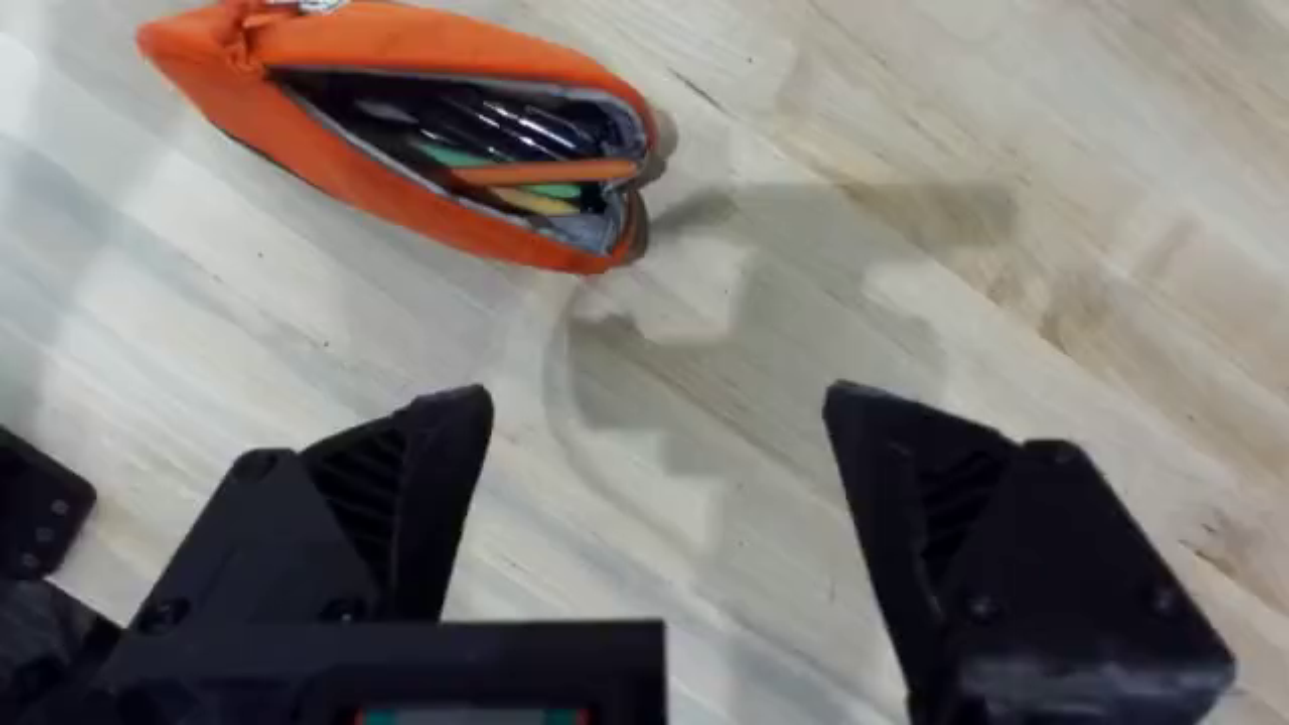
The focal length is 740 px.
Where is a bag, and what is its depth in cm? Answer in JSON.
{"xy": [446, 119], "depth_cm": 33.2}
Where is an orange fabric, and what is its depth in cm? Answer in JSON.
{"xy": [212, 47], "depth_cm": 28.7}
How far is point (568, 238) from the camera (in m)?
0.332
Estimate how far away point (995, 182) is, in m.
0.372
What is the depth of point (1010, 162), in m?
0.370
